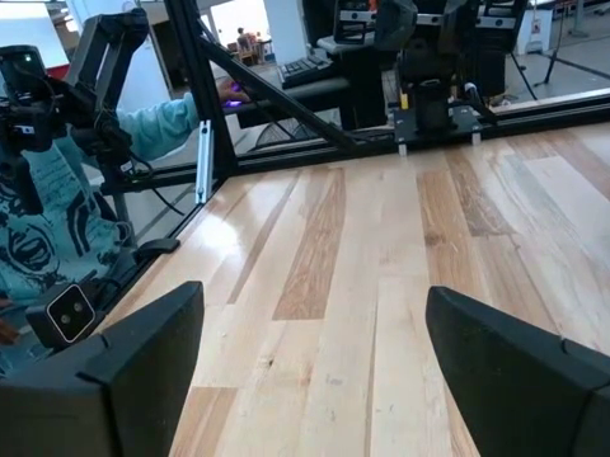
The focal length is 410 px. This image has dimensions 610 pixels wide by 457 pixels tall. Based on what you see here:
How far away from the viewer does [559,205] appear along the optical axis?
43.7 cm

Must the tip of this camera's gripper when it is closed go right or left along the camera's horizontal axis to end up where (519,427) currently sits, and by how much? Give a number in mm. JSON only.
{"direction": "right", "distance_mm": 34}

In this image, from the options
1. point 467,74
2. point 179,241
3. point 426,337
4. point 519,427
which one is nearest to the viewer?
point 519,427

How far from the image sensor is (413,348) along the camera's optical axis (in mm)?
300

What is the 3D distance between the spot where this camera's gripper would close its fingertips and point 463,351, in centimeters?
3.7

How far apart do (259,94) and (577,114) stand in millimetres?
472

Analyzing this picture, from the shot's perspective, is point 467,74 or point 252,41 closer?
point 467,74

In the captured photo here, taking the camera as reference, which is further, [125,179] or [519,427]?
[125,179]

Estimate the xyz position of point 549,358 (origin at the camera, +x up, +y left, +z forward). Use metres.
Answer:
(-0.021, -0.039, 0.069)

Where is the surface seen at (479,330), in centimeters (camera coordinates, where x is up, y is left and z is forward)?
(-2.0, -3.5, 8.5)

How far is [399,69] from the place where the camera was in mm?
611

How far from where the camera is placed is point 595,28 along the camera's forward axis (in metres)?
4.636

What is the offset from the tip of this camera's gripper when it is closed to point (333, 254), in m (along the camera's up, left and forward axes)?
(-0.008, -0.026, 0.328)

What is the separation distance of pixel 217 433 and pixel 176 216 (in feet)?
1.399

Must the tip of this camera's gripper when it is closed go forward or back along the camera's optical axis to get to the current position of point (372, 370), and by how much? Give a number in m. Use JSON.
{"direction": "forward", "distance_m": 0.179}

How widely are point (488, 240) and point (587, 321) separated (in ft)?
0.408

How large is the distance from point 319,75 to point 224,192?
57.7 cm

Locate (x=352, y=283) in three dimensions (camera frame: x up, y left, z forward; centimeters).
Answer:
(-5.1, -4.3, 38.4)

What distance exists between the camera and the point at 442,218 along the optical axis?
458mm

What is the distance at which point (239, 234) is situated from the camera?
1.736 ft

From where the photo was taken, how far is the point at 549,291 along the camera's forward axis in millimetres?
325

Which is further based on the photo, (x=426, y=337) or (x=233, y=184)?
(x=233, y=184)

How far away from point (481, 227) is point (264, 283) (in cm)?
22.4

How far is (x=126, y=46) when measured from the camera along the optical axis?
631 mm

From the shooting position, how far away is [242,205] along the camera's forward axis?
621mm

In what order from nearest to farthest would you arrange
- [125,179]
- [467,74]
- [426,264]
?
[426,264] < [467,74] < [125,179]

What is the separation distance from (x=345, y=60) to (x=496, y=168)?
589 millimetres
